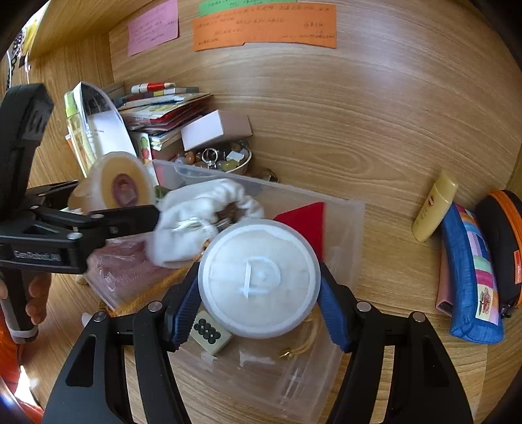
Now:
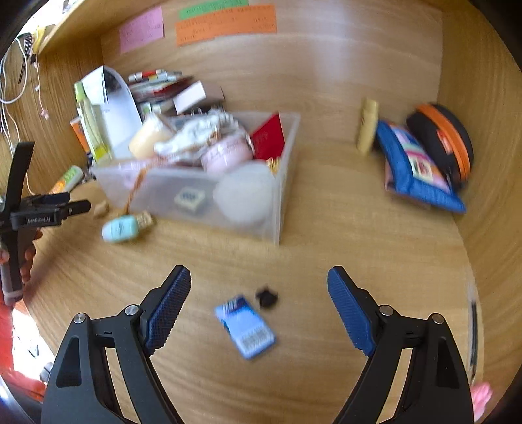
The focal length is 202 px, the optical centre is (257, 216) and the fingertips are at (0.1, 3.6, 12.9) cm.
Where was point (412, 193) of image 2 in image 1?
[464, 337]
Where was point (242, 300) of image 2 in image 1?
out of view
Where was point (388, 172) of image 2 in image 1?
[445, 284]
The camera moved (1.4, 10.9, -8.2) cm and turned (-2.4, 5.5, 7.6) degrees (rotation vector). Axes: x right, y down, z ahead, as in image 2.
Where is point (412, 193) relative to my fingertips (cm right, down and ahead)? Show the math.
Same point in image 1: (464, 337)
Lens distortion: too large to triangulate
Depth by eye: about 18.5 cm
Right of the camera: about 18.1 cm
Down from the camera: about -2.8 cm
From the fingertips = (right, down, depth) - fingertips = (18.1, -2.8, 18.5) - (0.1, 3.6, 12.9) = (18.0, -6.4, 5.6) cm
Would the fingertips close on that exact spot? no
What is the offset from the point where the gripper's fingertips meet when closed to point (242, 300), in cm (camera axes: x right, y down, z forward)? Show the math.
Same point in image 1: out of view, so can't triangulate
Depth by eye: about 15.1 cm
Right of the camera: about -1.2 cm
Down from the camera: about 6.6 cm
From the fingertips = (right, down, depth) - fingertips = (-1.2, 6.6, 15.1) - (0.1, 3.6, 12.9) = (-1.3, 3.0, 2.2) cm
Would the fingertips close on that exact spot? no
